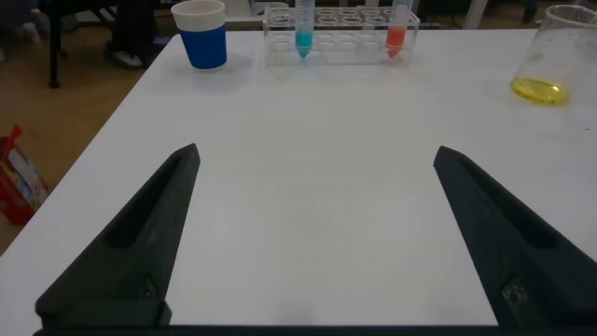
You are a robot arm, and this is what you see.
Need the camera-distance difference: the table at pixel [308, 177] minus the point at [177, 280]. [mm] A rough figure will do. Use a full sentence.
The difference in camera distance, the table at pixel [308, 177] minus the point at [177, 280], is 79 millimetres.
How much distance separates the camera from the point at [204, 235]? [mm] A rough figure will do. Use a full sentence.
In camera coordinates, the point at [204, 235] has a depth of 264 millimetres.
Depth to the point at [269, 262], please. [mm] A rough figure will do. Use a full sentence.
From the look of it, the point at [269, 262] is 244 millimetres from the camera.
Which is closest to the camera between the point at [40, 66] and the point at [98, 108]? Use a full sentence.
In the comparison between the point at [40, 66] and the point at [98, 108], the closer to the camera is the point at [98, 108].
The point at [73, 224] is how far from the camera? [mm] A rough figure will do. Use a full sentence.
The depth of the point at [73, 224] is 273 millimetres.
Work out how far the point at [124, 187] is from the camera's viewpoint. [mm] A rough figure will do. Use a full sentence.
The distance between the lens and the point at [124, 187] is 305 millimetres.
